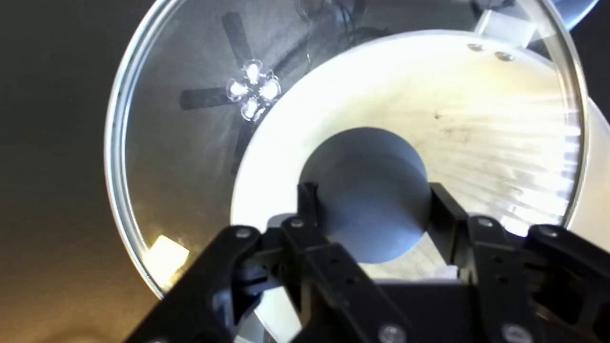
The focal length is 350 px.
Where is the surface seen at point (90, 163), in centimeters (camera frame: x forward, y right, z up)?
(33.7, -20.9, 0.9)

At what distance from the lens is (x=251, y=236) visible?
0.378 ft

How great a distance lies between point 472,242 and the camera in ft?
0.367

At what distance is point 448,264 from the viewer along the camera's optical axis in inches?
5.50

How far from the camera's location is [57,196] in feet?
1.142

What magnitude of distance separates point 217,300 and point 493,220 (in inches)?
3.98

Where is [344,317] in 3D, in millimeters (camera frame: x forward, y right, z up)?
(76, 8, -32)

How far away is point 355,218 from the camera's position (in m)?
0.149

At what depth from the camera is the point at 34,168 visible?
0.346 metres

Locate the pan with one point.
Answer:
(595, 190)

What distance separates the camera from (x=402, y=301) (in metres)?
0.089

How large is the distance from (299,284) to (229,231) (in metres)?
0.029

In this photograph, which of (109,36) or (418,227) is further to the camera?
(109,36)

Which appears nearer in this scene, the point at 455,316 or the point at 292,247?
the point at 455,316

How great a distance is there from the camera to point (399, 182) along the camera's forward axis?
0.150m

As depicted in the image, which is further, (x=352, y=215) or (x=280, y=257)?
(x=352, y=215)

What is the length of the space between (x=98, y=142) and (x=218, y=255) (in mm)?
290

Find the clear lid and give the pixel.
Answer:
[191,143]

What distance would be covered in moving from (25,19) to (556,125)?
0.439m
